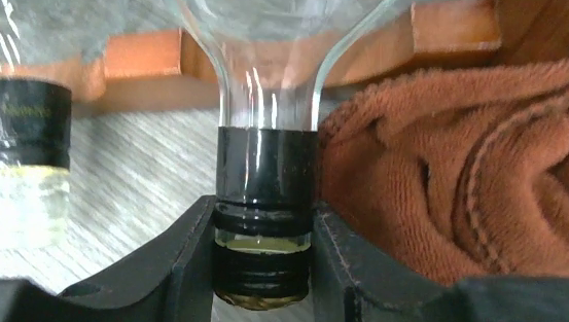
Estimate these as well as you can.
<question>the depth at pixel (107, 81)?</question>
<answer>About 5.7 inches from the camera.</answer>
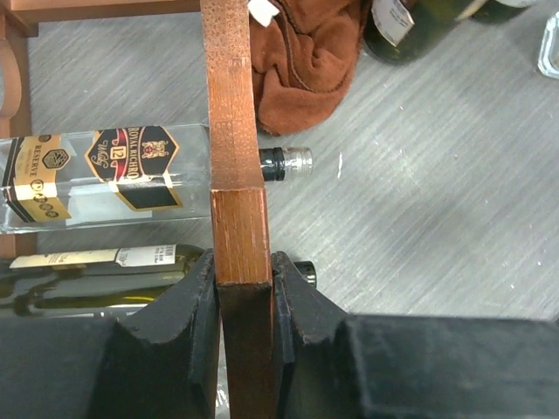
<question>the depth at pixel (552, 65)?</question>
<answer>About 15.1 inches from the camera.</answer>
